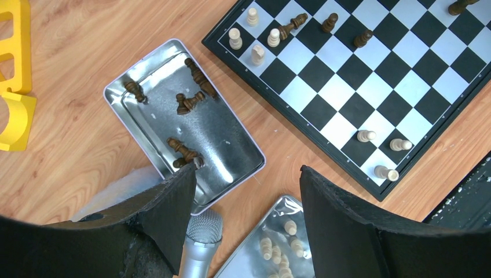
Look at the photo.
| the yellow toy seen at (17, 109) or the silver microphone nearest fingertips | the silver microphone |
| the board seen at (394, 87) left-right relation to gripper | right |
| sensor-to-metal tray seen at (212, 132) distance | 34.4cm |
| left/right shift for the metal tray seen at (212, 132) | left: 5.1cm |
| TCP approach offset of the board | 18.0cm |
